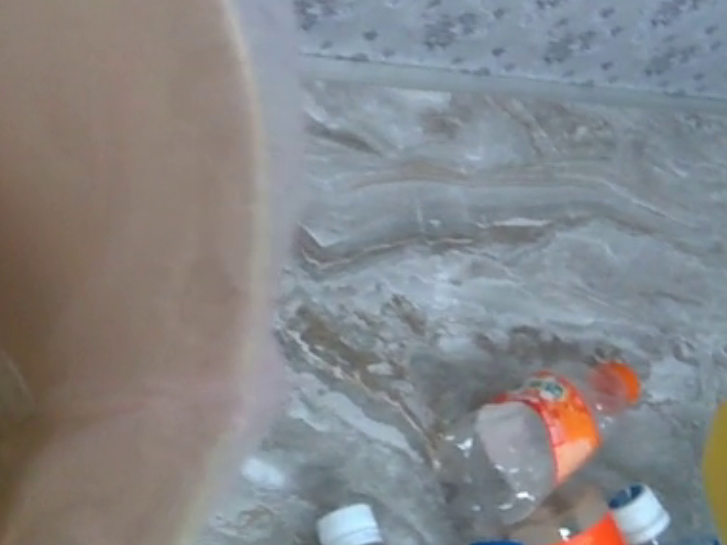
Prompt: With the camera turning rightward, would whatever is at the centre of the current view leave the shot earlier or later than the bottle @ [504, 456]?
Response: earlier

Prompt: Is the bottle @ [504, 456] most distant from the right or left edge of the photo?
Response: left

